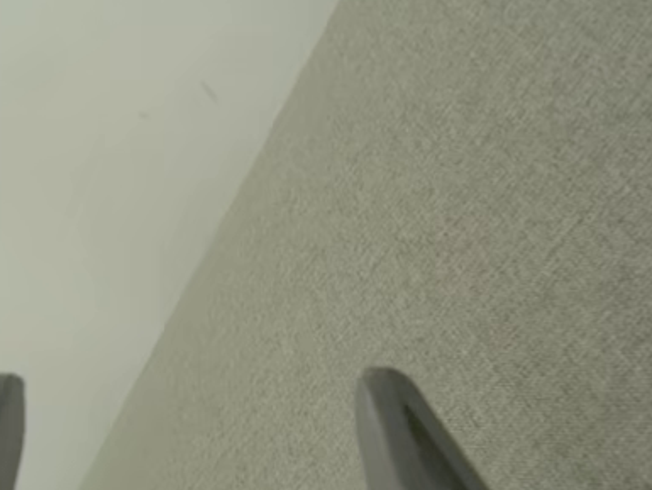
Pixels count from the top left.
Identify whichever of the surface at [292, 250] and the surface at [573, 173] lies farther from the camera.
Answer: the surface at [292, 250]
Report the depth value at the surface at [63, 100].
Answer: approx. 0.593m
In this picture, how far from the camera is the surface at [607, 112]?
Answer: approx. 0.210m
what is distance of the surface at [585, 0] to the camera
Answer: approx. 0.234m
